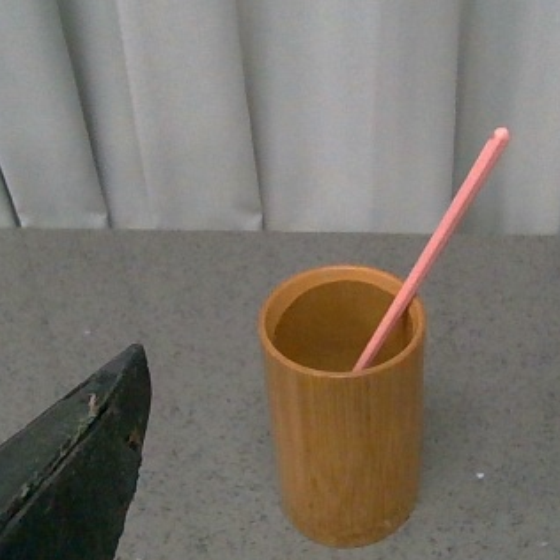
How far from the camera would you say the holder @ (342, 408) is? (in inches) 12.8 inches.
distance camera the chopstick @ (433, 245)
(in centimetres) 34.2 centimetres.
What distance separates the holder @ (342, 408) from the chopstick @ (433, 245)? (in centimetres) 8.8 centimetres.
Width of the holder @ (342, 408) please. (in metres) 0.076 metres.
